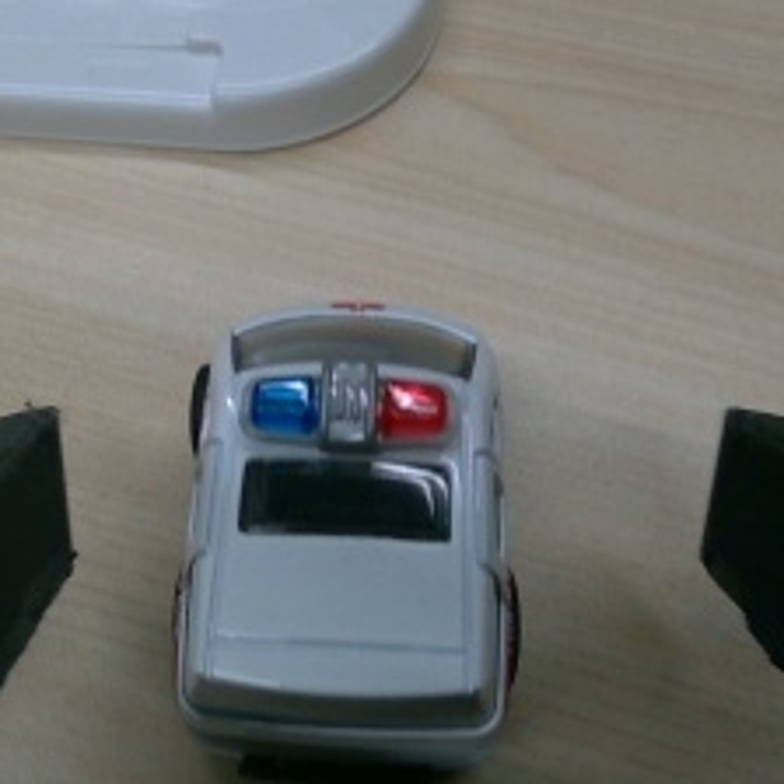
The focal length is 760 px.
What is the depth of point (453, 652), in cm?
8.5
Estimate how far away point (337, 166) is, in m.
0.144
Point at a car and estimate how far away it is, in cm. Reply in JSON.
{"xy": [344, 551], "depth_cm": 9.0}
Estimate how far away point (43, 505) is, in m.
0.082
